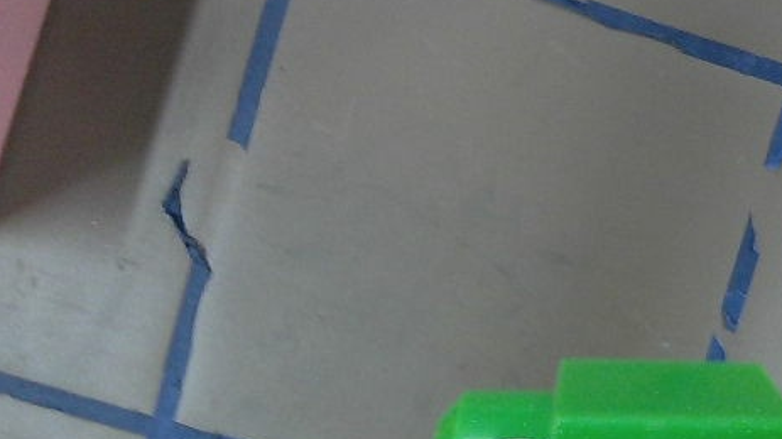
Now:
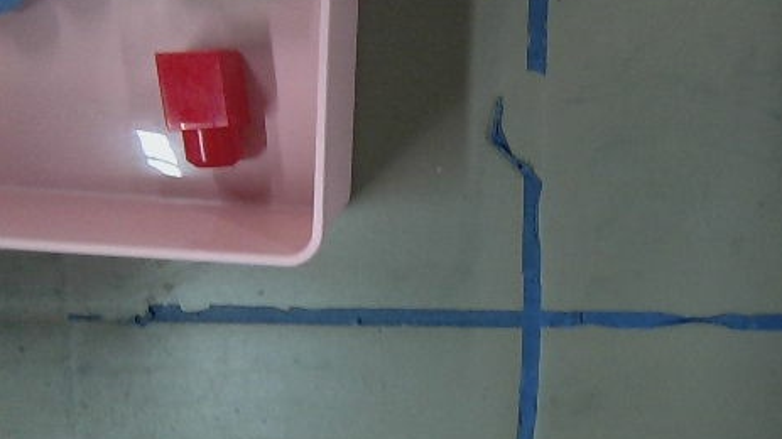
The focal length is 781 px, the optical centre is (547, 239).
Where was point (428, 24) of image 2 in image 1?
[124, 57]
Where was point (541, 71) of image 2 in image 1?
[242, 144]
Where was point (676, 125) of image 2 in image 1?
[384, 247]
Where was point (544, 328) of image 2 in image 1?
out of view
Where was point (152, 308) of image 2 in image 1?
out of view
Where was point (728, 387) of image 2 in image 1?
out of view
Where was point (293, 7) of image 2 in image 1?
out of view
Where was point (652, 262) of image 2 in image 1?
[319, 397]
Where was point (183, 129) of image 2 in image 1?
out of view
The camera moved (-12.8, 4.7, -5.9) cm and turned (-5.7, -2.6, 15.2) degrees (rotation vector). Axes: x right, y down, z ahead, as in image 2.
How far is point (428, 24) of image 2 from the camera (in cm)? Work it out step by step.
Match in image 1: (124, 57)
Lens distortion: small
Without the rotation = (124, 57) rotated by (5.7, 2.6, -15.2) degrees = (118, 93)
Shift in x = 118 - 428 = -310 px
Pixels from centre = 118 - 547 = -429 px
Depth = (focal length * move right - pixels from centre * move ahead) / shift = (781 * (-12.8) - (-429) * (-5.9)) / (-310) = (-9996.8 - 2531.1) / (-310) = -12527.9 / (-310) = 40.4 cm
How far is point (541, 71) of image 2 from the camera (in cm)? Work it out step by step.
Match in image 1: (242, 144)
Lens distortion: small
Without the rotation = (242, 144) rotated by (5.7, 2.6, -15.2) degrees = (254, 146)
Shift in x = 254 - 541 = -287 px
Pixels from centre = 254 - 547 = -293 px
Depth = (focal length * move right - pixels from centre * move ahead) / shift = (781 * (-12.8) - (-293) * (-5.9)) / (-287) = (-9996.8 - 1728.7) / (-287) = -11725.5 / (-287) = 40.9 cm
